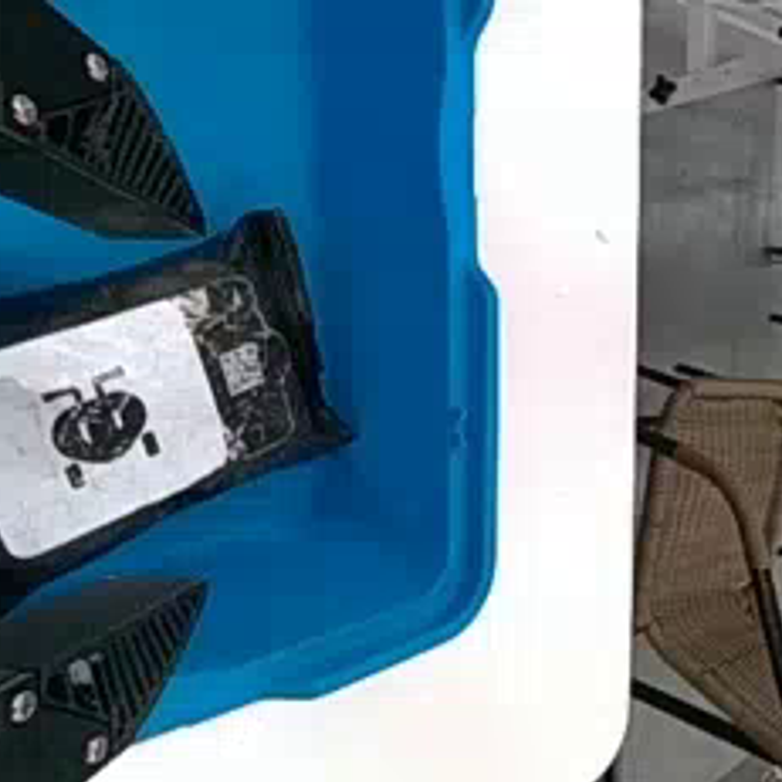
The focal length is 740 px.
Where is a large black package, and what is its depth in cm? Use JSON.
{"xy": [69, 407], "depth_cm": 19.6}
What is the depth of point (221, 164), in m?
0.252
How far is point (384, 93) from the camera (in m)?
0.247
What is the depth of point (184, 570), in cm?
24.6
